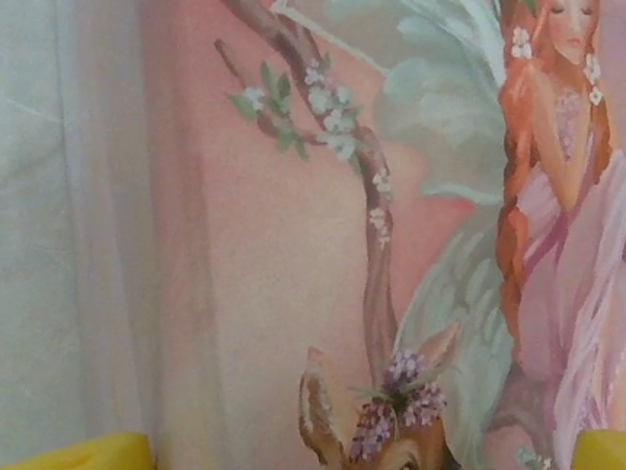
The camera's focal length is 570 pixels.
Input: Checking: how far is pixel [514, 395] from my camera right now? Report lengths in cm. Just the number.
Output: 9.7
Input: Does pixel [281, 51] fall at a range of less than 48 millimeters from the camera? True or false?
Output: false
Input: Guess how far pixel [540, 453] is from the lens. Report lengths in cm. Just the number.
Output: 10.1
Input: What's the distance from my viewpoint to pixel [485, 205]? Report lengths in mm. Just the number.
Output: 92
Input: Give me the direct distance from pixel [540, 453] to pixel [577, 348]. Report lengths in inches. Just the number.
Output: 0.8
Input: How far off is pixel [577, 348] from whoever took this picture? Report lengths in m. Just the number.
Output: 0.108
